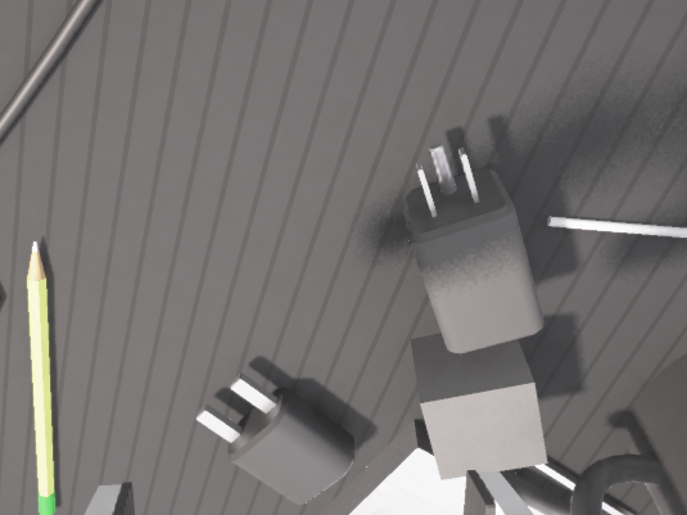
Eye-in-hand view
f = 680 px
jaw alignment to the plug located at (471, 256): 5.4 centimeters to the right; 4.4 centimeters up
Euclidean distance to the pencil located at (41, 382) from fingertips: 15.6 centimeters
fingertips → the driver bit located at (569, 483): 17.5 centimeters
